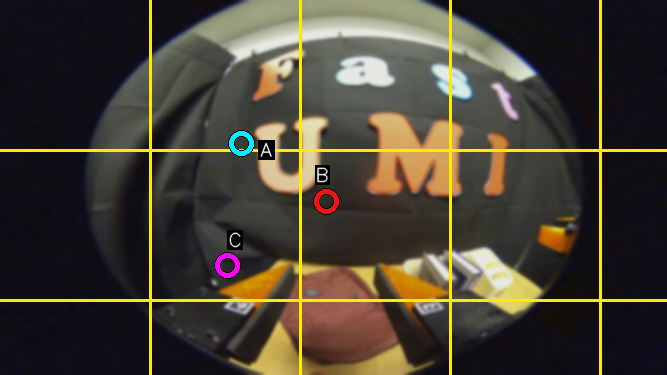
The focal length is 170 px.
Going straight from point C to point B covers 0.669 metres.
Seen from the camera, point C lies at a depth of 0.663 metres.
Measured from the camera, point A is 0.674 metres away.
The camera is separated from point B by 0.622 metres.
